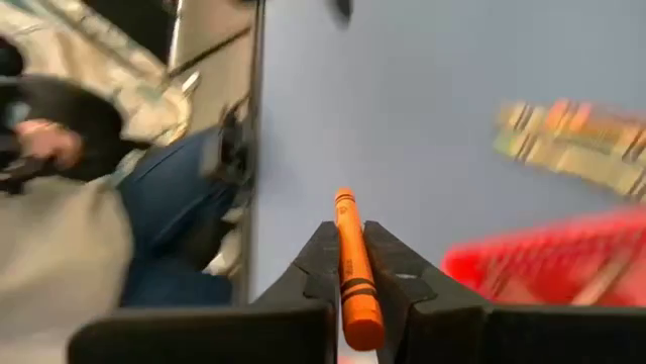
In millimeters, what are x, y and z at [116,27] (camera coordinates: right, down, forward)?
(-1266, -954, 2028)

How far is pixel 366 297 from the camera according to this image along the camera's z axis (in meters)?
0.068

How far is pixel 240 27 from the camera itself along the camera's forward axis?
193.6 centimetres

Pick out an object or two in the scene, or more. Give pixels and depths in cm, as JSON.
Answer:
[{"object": "orange wax crayon", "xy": [354, 272], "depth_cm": 7.6}]

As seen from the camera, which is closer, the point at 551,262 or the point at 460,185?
the point at 551,262

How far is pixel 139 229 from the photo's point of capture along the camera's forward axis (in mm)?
703

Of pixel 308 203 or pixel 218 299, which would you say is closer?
pixel 308 203

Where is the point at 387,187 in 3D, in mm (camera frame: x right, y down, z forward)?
(55, 5, 276)

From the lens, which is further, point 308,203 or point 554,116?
point 308,203

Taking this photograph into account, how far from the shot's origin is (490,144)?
241 mm

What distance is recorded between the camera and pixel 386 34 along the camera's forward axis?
1.055 ft

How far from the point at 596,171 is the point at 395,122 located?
0.144 m

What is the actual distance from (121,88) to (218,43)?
2.025 ft

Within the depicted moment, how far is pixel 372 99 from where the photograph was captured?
0.308m

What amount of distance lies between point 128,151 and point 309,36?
2.089ft

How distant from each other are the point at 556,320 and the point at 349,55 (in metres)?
0.338

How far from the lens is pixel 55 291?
0.580m

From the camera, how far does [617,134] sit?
0.660 ft
